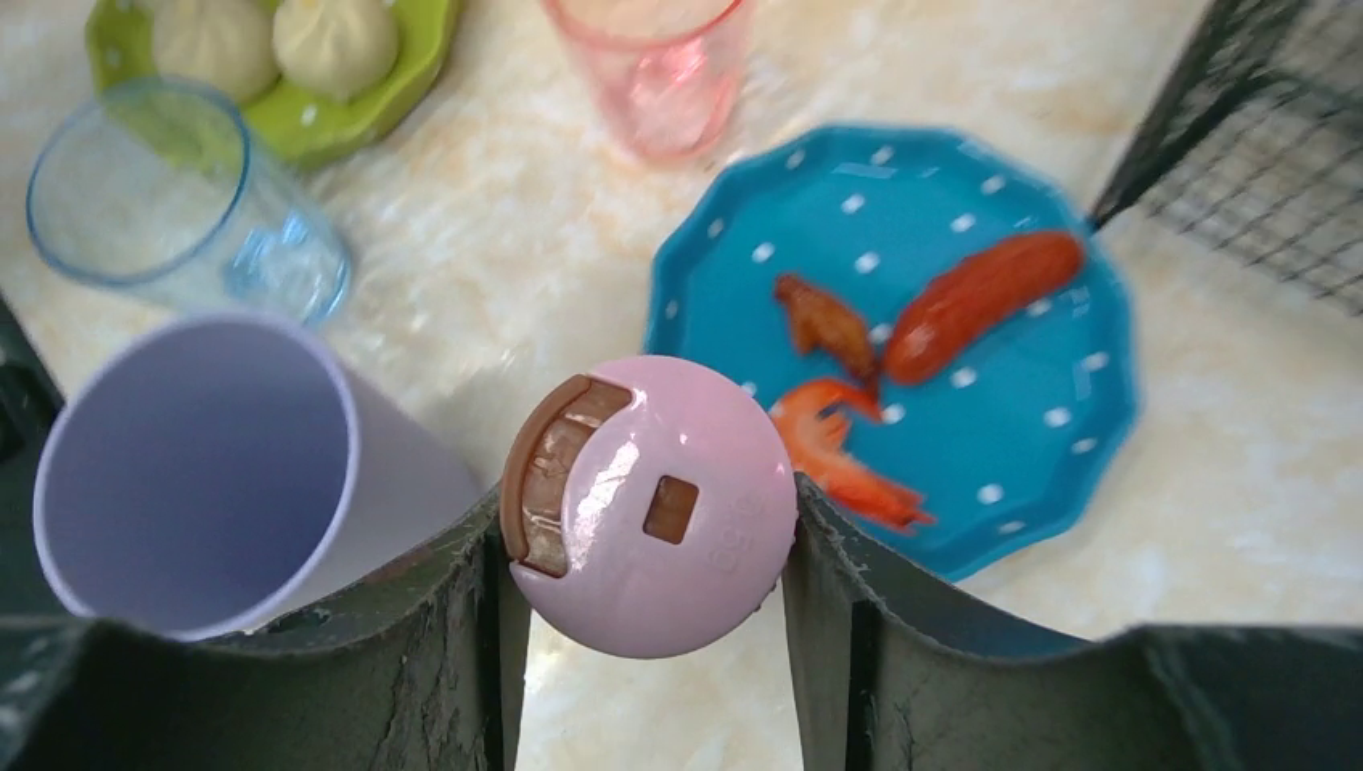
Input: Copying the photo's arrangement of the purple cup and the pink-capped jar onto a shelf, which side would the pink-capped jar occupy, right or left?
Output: Right.
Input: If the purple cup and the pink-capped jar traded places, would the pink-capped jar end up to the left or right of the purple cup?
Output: Left.
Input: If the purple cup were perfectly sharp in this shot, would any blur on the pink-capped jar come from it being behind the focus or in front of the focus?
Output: In front of the focus.
